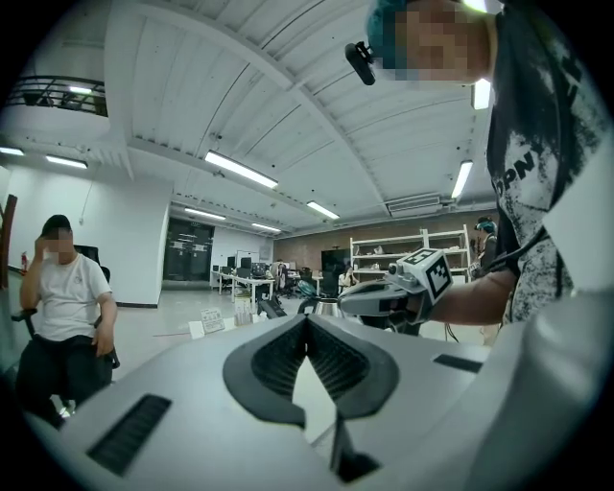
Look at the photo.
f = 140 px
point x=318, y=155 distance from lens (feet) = 7.1
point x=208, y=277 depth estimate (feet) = 15.7
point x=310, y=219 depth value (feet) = 16.7
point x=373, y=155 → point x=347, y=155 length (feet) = 1.9
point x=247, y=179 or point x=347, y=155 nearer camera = point x=347, y=155
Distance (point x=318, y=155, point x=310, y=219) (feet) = 9.7
